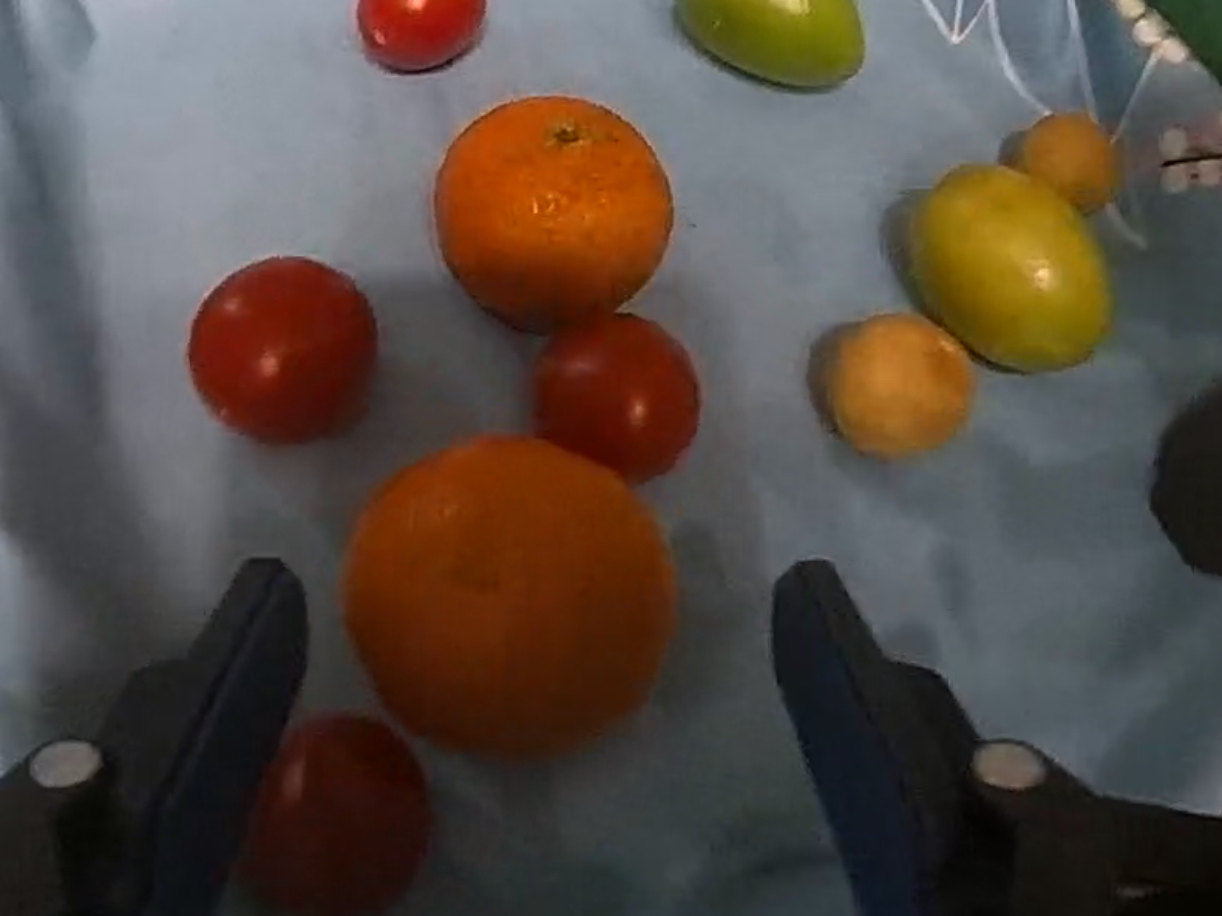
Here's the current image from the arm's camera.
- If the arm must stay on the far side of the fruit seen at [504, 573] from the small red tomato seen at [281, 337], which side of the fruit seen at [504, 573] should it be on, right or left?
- right
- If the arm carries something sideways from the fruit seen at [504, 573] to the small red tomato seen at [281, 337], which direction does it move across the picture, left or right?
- left
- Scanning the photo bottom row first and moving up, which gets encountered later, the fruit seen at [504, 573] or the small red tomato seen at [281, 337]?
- the small red tomato
